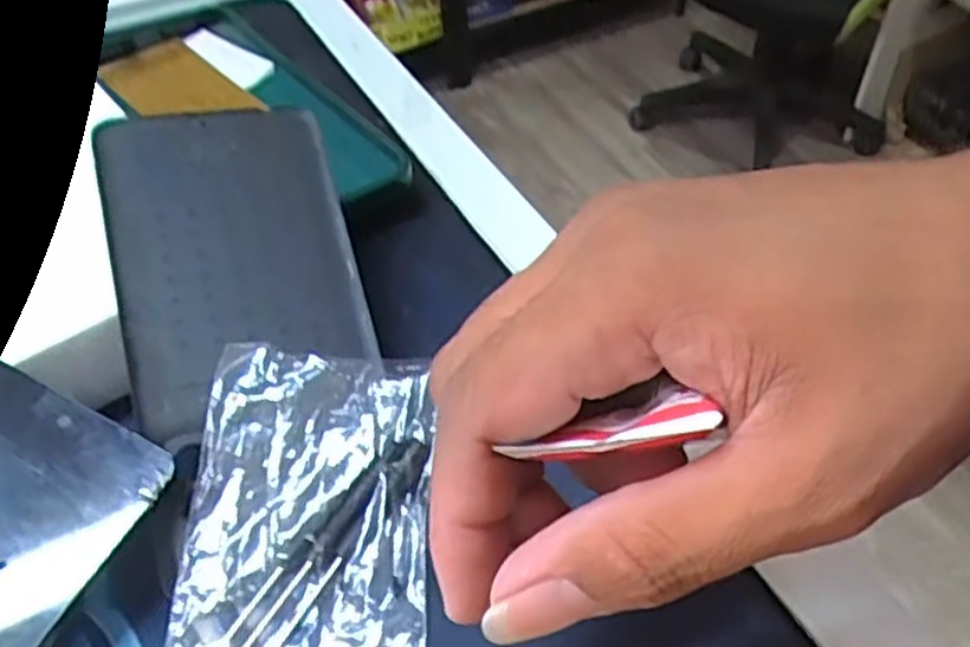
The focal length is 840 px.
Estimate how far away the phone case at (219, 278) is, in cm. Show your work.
Endpoints: (127, 117), (180, 447)
Real span ≈ 10.9 cm
Apparent span = √((180 − 127)² + (447 − 117)²) = 334 px
Depth = focal length × real span ÷ apparent span = 840 × 10.9 ÷ 334 = 27.4 cm
